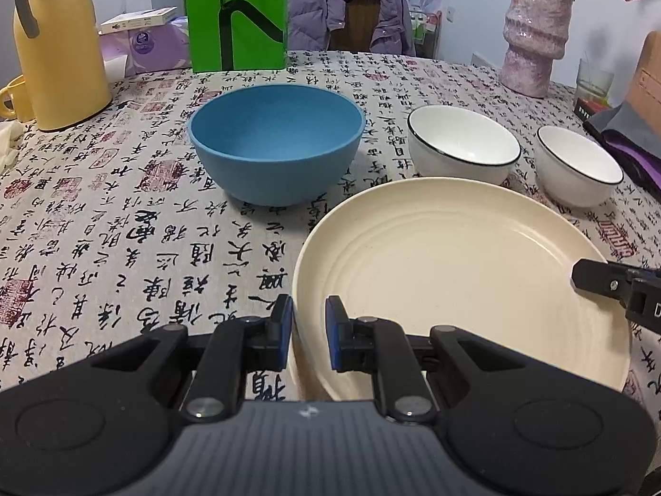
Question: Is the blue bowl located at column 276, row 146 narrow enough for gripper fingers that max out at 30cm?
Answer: yes

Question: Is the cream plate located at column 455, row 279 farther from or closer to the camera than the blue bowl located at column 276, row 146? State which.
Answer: closer

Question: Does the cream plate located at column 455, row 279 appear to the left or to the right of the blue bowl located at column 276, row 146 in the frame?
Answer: right

